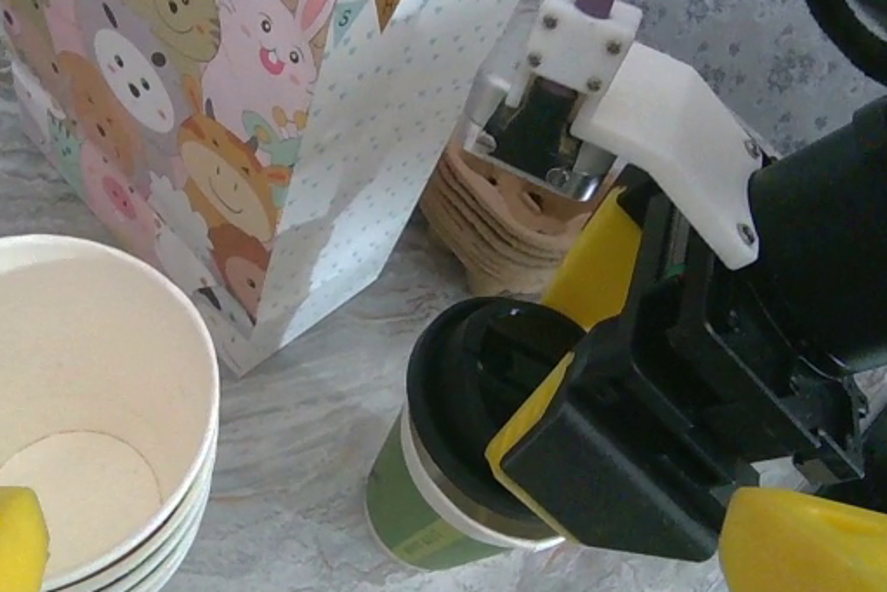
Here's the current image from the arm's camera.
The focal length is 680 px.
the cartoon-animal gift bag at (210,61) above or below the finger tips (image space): above
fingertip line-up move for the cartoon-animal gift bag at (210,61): left: 59 mm / up: 36 mm
